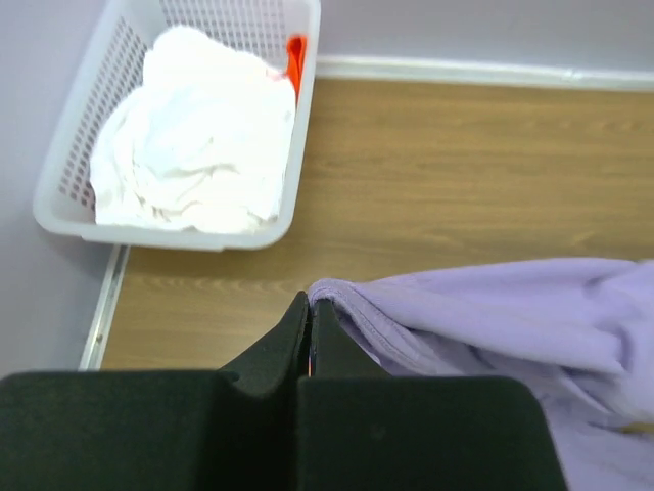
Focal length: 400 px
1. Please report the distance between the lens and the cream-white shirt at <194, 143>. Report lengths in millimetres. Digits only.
442
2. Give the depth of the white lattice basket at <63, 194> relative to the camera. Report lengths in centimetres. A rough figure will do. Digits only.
42
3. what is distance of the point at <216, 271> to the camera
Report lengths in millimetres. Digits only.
479
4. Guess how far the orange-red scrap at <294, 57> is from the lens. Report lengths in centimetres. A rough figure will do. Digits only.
46
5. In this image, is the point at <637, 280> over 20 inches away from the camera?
No
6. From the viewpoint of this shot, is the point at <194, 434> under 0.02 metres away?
No
